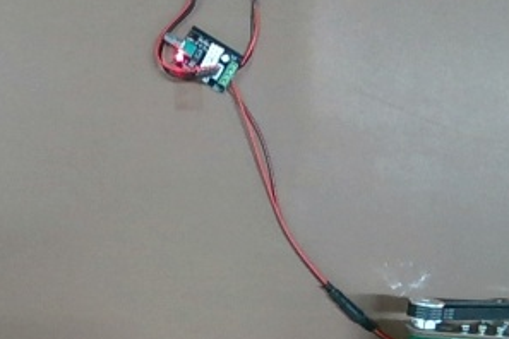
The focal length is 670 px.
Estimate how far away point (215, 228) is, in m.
0.573
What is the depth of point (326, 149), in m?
0.565
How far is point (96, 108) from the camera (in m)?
0.555
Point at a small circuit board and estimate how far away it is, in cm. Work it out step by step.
Position in the image: (203, 53)
Edge pixels: (181, 44), (234, 75)
Size in pixels = √((234 - 181)² + (75 - 44)²) = 61 px
Physical size ≈ 5.0 cm
Depth = focal length × physical size / size in pixels = 670 × 5.0 / 61 = 54.9 cm
